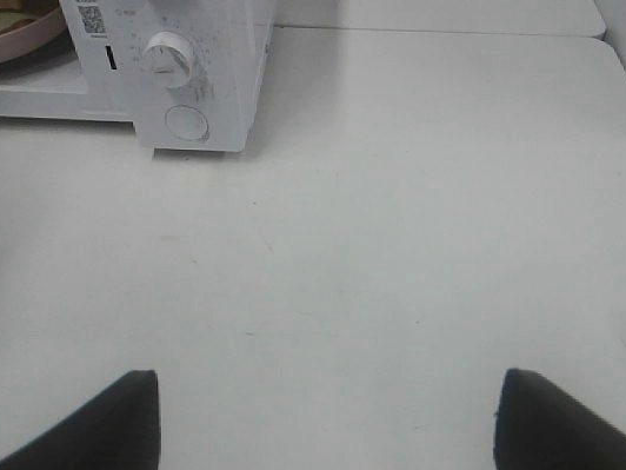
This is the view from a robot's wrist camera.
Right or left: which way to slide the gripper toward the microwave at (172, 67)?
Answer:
Looks like left.
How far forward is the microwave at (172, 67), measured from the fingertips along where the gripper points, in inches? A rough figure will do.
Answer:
14in ahead.
